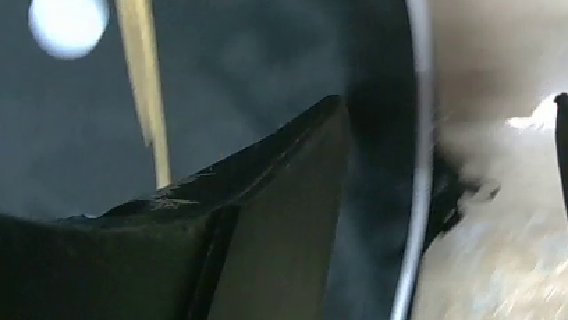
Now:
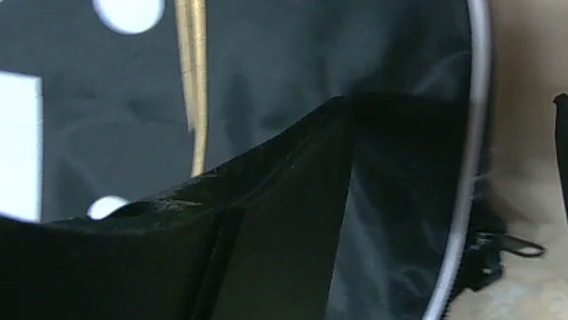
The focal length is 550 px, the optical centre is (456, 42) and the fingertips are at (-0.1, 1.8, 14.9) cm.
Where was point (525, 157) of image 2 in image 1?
[467, 104]
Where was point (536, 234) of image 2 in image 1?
[488, 169]
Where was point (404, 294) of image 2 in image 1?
[382, 249]
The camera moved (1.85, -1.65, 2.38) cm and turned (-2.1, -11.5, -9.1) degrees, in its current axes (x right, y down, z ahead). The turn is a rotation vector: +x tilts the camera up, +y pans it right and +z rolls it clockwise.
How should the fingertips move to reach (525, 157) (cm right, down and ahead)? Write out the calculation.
In image 1: (467, 104)
Lens distortion: small
With the camera's turn undone = (467, 104) rotated by (2.1, 11.5, 9.1) degrees = (570, 95)
Disparity in y = 95 - 157 = -62 px
Pixels from centre = 95 - 42 = 53 px
Depth = (focal length * move down - pixels from centre * move ahead) / disparity = (550 * (-1.65) - 53 * 2.38) / (-62) = (-907.5 - 126.14) / (-62) = -1033.64 / (-62) = 16.7 cm
Right of the camera = (x - centre x) * depth / focal length = (525 - 456) * 16.7 / 550 = 2.1 cm
Down from the camera = (y - centre y) * depth / focal length = (157 - 42) * 16.7 / 550 = 3.5 cm
Offset = (right, down, depth) - fingertips = (2.1, 3.5, 16.7) - (-0.1, 1.8, 14.9) = (2.2, 1.7, 1.8) cm
Would the fingertips close on that exact spot? no
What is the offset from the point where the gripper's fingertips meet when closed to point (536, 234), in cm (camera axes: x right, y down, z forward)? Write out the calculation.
In image 1: (488, 169)
Lens distortion: small
With the camera's turn undone = (488, 169) rotated by (2.1, 11.5, 9.1) degrees = (581, 164)
Disparity in y = 164 - 234 = -70 px
Pixels from centre = 164 - 42 = 122 px
Depth = (focal length * move down - pixels from centre * move ahead) / disparity = (550 * (-1.65) - 122 * 2.38) / (-70) = (-907.5 - 290.36) / (-70) = -1197.86 / (-70) = 17.1 cm
Right of the camera = (x - centre x) * depth / focal length = (536 - 456) * 17.1 / 550 = 2.5 cm
Down from the camera = (y - centre y) * depth / focal length = (234 - 42) * 17.1 / 550 = 6.0 cm
Offset = (right, down, depth) - fingertips = (2.5, 6.0, 17.1) - (-0.1, 1.8, 14.9) = (2.6, 4.2, 2.2) cm
Would the fingertips close on that exact spot? no
